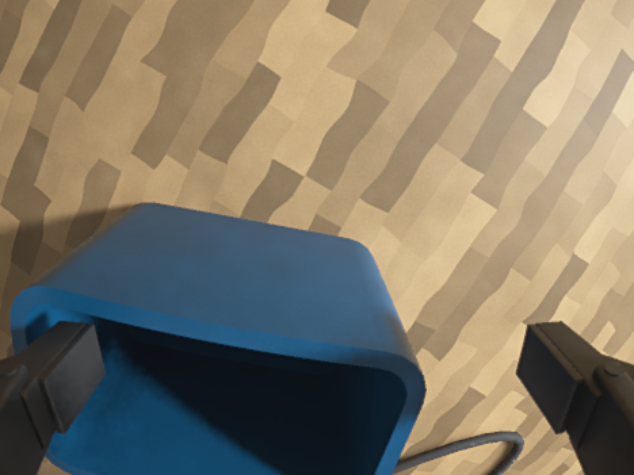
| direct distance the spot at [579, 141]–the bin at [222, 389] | 18.7 cm |
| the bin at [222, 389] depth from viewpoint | 17.0 cm |
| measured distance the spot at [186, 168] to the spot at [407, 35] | 10.0 cm |
